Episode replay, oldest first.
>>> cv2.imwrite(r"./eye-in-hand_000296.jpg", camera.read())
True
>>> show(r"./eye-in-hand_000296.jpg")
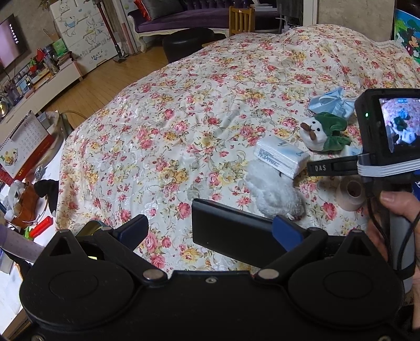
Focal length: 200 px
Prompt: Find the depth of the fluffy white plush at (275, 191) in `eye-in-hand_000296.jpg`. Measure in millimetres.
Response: about 218 millimeters

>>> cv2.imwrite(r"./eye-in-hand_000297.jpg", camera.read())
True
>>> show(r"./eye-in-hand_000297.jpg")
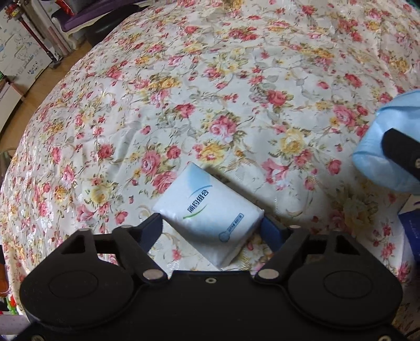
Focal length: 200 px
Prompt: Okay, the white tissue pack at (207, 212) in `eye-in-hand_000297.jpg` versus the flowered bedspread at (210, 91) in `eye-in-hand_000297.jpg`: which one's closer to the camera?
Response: the white tissue pack

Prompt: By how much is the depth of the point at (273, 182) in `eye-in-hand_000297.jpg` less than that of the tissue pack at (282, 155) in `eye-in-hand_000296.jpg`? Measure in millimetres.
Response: 101 millimeters

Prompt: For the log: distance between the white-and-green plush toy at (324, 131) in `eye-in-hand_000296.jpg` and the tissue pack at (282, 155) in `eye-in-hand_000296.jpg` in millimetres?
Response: about 83 millimeters

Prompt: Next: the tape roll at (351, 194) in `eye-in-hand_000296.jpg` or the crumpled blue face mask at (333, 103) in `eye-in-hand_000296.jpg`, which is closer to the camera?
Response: the tape roll

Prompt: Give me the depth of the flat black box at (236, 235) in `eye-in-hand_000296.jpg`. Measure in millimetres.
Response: about 211 millimeters

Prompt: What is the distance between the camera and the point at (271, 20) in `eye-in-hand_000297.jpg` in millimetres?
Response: about 264 millimeters

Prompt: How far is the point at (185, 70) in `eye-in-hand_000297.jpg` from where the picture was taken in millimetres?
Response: about 242 millimeters

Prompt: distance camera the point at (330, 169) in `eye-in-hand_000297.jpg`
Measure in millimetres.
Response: about 150 millimeters

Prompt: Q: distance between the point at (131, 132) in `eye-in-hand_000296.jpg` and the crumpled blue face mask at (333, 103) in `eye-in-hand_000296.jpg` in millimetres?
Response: about 418 millimeters

